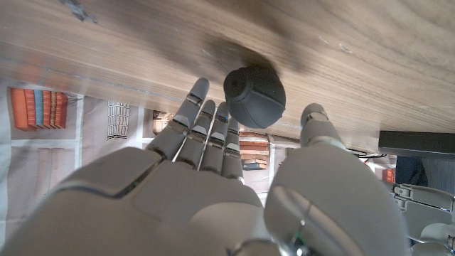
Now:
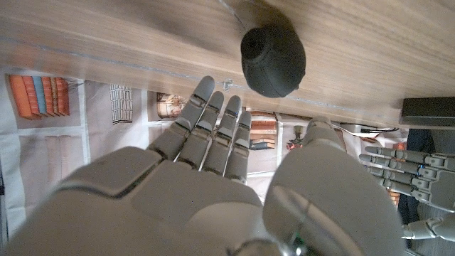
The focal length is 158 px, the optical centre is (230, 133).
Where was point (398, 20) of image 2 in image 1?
[351, 75]
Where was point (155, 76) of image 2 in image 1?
[152, 97]
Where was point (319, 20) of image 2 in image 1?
[288, 70]
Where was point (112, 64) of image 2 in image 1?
[112, 86]
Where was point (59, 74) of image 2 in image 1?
[60, 89]
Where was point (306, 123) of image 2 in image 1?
[298, 145]
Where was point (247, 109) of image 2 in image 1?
[241, 129]
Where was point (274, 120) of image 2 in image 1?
[266, 141]
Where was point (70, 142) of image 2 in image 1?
[62, 155]
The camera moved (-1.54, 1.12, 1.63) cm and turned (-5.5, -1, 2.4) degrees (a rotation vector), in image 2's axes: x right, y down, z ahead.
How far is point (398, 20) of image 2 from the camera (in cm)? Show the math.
Same point in image 1: (351, 75)
Lens distortion: small, but non-square pixels can throw off triangulation
Depth: about 11.1 cm
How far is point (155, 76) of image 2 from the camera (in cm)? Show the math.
Same point in image 1: (152, 97)
Lens distortion: small
Corrected for the turn = (152, 97) rotated by (5.5, 1, -2.4) degrees = (152, 84)
Parallax in y = 84 - 76 = 8 px, too small to triangulate
Depth: about 33.8 cm
